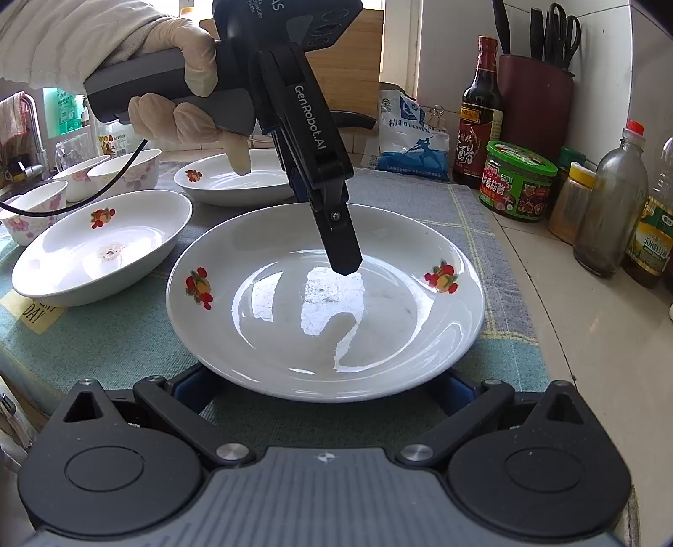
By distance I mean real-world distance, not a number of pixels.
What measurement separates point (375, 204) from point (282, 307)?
198 millimetres

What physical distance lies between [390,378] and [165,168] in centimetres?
50.8

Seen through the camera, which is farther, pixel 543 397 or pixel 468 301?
pixel 468 301

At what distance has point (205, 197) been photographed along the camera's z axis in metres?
0.29

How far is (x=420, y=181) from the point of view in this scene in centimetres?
41.6

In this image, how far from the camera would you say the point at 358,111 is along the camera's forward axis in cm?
44.6

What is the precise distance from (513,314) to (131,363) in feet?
0.81

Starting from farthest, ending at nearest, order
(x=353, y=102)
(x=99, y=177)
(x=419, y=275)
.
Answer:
(x=353, y=102) > (x=99, y=177) > (x=419, y=275)

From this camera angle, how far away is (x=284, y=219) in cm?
23.3

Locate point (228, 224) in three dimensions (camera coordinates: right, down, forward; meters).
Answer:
(-0.069, -0.046, 0.212)

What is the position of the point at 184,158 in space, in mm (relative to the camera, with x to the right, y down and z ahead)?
(-281, -258, 536)

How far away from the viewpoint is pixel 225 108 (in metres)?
0.16

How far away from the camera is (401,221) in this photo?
0.744ft

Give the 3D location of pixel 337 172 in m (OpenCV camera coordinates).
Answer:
(0.005, -0.051, 0.130)

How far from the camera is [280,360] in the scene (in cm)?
14.9

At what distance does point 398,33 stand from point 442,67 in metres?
0.15

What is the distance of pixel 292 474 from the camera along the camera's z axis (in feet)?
0.16

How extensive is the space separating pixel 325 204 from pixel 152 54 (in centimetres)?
15.5

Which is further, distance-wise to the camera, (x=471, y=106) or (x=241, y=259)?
(x=471, y=106)

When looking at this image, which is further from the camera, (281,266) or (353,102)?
(353,102)

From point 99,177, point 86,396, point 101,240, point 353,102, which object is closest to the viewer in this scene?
point 86,396

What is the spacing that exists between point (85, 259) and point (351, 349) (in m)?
0.25

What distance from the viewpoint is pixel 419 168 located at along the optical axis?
417 millimetres
